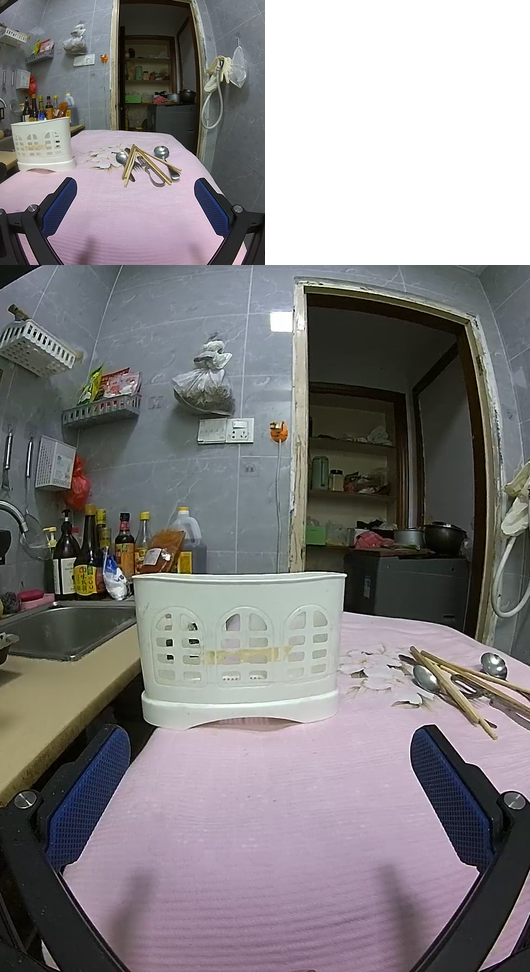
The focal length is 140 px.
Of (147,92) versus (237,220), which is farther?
(147,92)

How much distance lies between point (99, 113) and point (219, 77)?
900 mm

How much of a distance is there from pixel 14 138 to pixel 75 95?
2.561 feet

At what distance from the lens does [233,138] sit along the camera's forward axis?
29.74 inches

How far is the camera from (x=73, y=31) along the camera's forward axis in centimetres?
79.1

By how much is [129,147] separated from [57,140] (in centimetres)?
25.4

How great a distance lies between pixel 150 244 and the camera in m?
0.122

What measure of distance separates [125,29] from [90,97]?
1749 mm

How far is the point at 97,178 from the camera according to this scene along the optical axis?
10.98 inches

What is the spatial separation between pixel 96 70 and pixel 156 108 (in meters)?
0.683

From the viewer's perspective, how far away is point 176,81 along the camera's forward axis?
204.4 cm

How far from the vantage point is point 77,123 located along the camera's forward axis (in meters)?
0.981

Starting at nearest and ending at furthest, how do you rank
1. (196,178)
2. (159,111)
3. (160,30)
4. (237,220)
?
(237,220)
(196,178)
(159,111)
(160,30)

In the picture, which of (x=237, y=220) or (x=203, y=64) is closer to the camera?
(x=237, y=220)

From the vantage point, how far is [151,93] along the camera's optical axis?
2.244m

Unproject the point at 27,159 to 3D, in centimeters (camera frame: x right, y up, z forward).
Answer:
(-27.1, -6.7, 28.2)

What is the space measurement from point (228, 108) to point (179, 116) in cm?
59.4

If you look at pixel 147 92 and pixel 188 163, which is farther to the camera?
pixel 147 92

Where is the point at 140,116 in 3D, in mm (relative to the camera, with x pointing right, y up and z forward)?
(129, 265, 2237)

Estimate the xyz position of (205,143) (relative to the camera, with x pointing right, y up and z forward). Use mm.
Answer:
(596, -87, 1026)

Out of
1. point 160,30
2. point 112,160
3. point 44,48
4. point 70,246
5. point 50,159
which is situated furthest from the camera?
point 160,30

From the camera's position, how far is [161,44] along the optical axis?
206.2cm

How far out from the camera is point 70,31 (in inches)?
34.31
